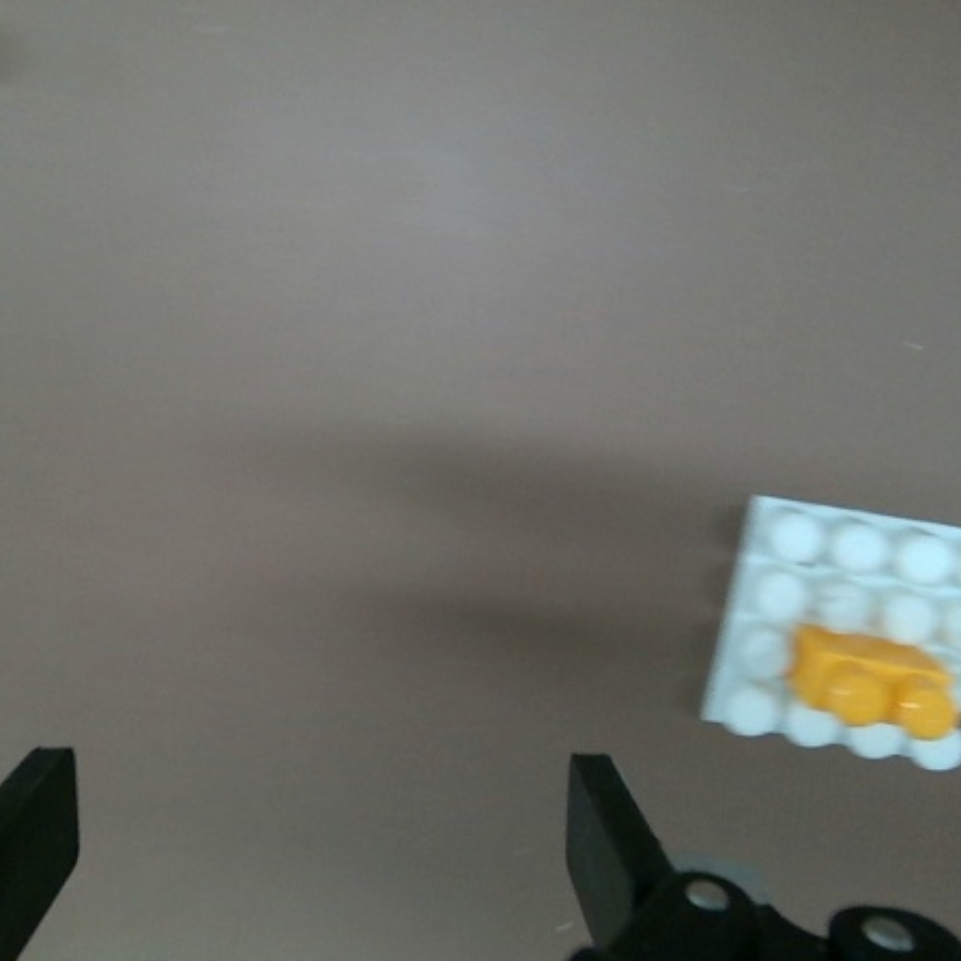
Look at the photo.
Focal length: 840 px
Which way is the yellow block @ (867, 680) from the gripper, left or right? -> right
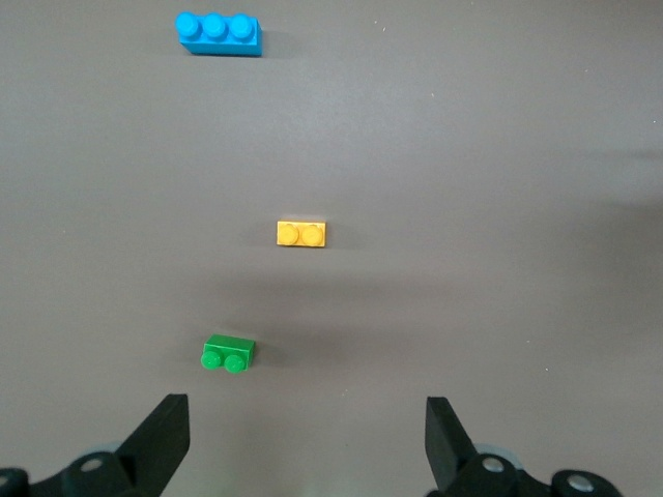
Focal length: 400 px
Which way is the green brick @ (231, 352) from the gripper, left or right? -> left
